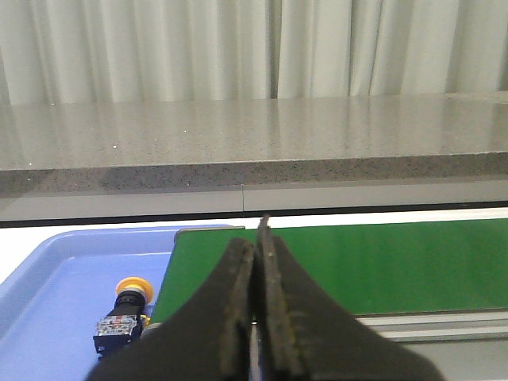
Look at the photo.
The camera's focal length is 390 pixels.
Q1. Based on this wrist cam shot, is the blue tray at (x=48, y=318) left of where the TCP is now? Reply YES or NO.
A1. YES.

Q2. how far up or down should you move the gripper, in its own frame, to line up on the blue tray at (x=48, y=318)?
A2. Down: 8.2 inches.

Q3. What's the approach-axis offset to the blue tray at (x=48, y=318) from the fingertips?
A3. 9.2 inches.

